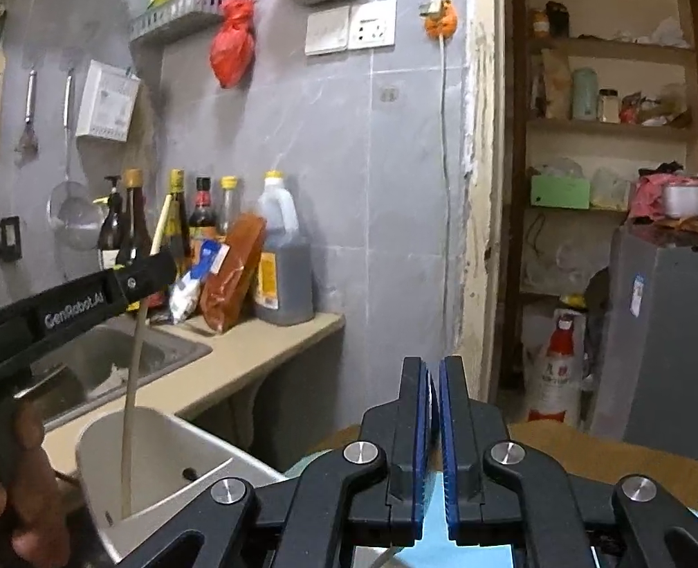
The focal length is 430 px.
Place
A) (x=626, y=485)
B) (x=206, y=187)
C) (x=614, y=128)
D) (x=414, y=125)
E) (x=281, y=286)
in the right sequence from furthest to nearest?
(x=614, y=128), (x=206, y=187), (x=281, y=286), (x=414, y=125), (x=626, y=485)

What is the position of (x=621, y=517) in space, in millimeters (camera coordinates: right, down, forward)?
(46, 44, 56)

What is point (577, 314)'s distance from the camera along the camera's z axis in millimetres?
1527

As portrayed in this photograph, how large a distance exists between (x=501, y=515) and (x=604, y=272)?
1581 mm

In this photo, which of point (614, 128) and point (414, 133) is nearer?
point (414, 133)

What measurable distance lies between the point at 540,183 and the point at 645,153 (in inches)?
21.93

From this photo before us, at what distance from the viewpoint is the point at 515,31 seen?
154.5cm

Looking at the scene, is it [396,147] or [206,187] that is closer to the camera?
[396,147]

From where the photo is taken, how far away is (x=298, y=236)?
703 mm

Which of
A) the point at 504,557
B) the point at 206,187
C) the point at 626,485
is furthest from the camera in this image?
the point at 206,187

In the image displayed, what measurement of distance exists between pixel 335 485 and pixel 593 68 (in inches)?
82.31

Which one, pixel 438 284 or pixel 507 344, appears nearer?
pixel 438 284

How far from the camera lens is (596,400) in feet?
3.994

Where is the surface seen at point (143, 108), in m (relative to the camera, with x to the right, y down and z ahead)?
(-0.498, -0.392, 0.854)

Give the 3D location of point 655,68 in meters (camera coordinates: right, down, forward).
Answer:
(1.366, -0.990, 1.386)

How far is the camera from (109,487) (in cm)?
17.5

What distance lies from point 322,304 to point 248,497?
717mm

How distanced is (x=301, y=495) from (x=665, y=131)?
2051mm

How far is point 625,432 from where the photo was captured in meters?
0.896

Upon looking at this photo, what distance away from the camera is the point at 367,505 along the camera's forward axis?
73 millimetres

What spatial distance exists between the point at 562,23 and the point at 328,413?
186.2cm

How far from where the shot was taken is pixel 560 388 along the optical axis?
4.820 ft

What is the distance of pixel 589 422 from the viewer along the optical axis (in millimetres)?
1311
